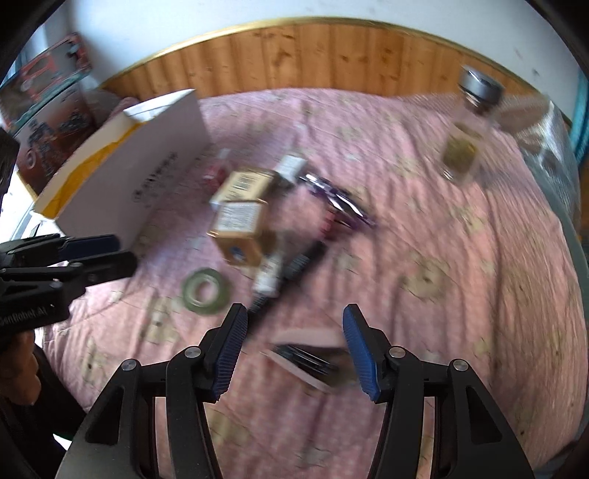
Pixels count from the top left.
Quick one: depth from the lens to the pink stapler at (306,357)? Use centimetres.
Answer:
15.9
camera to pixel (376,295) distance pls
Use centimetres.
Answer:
20.0
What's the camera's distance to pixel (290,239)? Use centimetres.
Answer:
24.4
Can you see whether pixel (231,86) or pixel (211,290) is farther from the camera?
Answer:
pixel (231,86)
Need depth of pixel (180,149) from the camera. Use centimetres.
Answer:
30.6
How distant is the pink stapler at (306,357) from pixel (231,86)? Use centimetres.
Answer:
72.7
